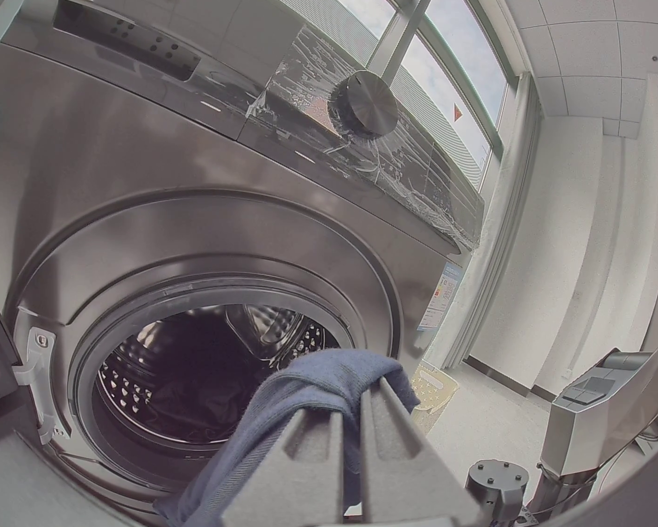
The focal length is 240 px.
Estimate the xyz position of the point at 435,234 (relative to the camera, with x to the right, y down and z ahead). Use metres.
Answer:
(0.135, -0.036, 0.288)

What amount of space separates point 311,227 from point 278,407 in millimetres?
159

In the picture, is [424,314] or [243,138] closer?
[243,138]

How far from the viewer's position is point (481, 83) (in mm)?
1420

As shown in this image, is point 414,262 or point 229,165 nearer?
point 229,165

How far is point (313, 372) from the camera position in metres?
0.073

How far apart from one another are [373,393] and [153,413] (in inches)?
15.96

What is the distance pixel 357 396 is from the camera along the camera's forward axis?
0.069 meters

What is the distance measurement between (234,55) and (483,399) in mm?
2083

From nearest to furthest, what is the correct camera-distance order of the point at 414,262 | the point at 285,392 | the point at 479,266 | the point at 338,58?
the point at 285,392, the point at 338,58, the point at 414,262, the point at 479,266

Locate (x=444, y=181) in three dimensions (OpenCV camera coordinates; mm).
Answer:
(143, -101, 269)

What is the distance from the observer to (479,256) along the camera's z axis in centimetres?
165.8

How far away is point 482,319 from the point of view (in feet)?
6.329

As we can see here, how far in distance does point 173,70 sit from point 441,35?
1749 millimetres

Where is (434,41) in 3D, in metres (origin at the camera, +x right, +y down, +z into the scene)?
(0.615, -1.317, 1.009)

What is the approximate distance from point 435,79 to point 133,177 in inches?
67.02

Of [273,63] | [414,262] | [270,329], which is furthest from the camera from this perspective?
[270,329]

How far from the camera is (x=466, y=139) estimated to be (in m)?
1.501

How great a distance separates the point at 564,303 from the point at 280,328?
2.251m

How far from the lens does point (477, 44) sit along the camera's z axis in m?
1.254

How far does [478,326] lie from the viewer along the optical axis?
193.7cm

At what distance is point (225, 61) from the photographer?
117 millimetres

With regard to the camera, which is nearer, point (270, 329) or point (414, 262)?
point (414, 262)
